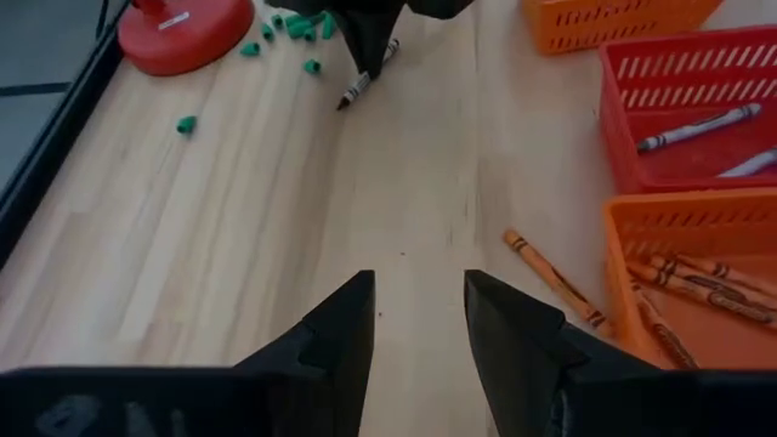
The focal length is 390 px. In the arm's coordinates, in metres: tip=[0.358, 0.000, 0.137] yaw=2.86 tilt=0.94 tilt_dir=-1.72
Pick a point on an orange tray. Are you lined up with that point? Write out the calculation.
Orange tray: at (704, 262)
Going straight down, the gripper lands at: (452, 386)
Gap right in the picture ≈ 0.150 m
Gap up in the picture ≈ 0.060 m
Picture right, in the arm's axes = (cos(yaw), sin(yaw)) = (cos(2.86), sin(2.86)) = (-0.961, 0.278)
Picture up, in the arm's axes = (-sin(yaw), cos(yaw)) = (-0.278, -0.961)
Move = gap right × picture right + gap up × picture up = 0.150 × (-0.961, 0.278) + 0.060 × (-0.278, -0.961) = (-0.161, -0.016) m
Goal = tip + move = (0.358, 0.000) + (-0.161, -0.016) = (0.197, -0.016) m
Length of the move = √((-0.161)² + (-0.016)²) = 0.162 m
Lined up (within 0.02 m)? 0.162 ≥ 0.02, so no
